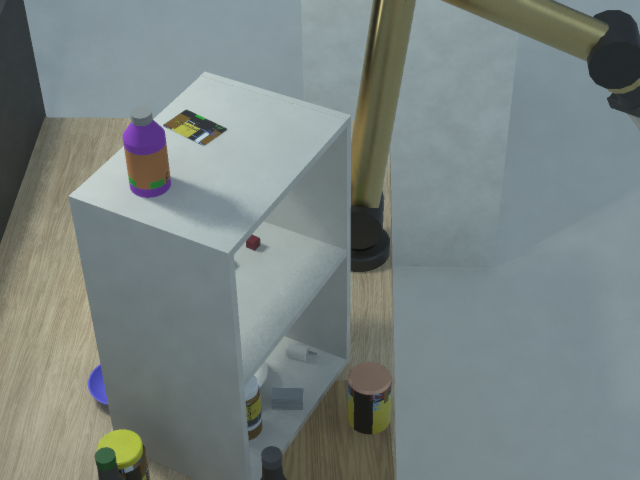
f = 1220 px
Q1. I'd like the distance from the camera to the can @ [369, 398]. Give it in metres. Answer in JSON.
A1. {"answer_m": 2.02}

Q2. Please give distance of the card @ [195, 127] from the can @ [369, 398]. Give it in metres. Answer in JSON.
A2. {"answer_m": 0.54}

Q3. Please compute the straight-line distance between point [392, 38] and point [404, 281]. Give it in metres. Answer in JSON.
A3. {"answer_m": 1.48}

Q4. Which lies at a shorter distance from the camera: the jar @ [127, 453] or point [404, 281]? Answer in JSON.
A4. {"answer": "jar @ [127, 453]"}

